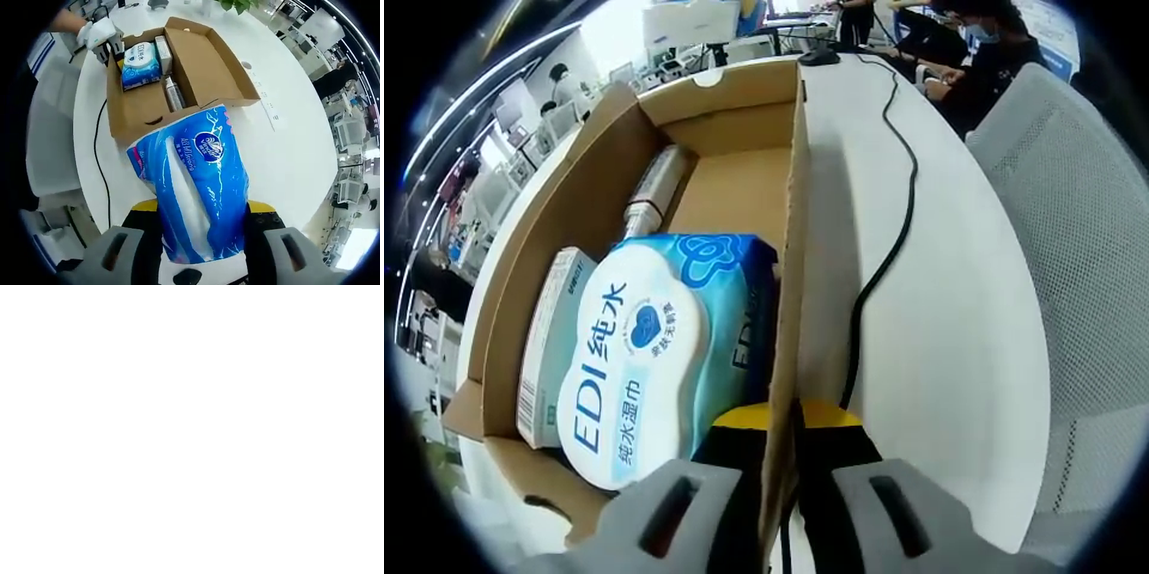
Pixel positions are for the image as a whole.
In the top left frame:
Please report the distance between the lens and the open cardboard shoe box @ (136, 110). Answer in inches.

around 10.2in

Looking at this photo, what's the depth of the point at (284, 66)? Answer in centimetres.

around 43.6cm

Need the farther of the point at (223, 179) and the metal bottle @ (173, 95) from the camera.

the metal bottle @ (173, 95)

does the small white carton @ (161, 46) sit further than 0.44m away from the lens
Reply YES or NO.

NO

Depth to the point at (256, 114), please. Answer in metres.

around 0.326m

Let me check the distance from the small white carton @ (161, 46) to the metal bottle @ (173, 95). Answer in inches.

around 5.8in

